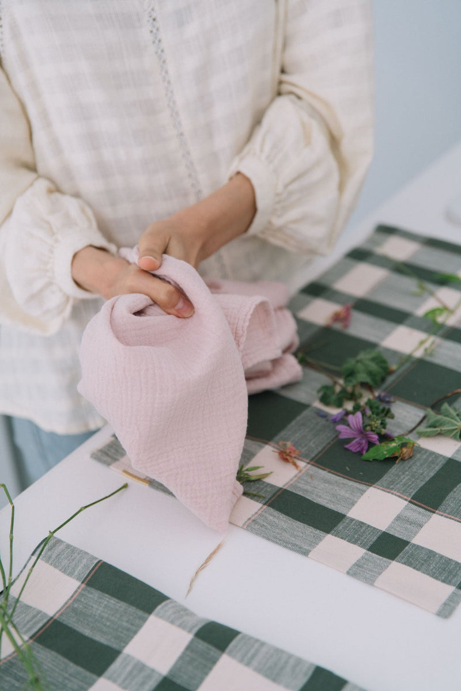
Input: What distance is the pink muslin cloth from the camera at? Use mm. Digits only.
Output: 969
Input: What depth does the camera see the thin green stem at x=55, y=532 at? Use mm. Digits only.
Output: 1001
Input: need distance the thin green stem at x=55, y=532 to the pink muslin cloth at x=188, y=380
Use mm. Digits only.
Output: 205
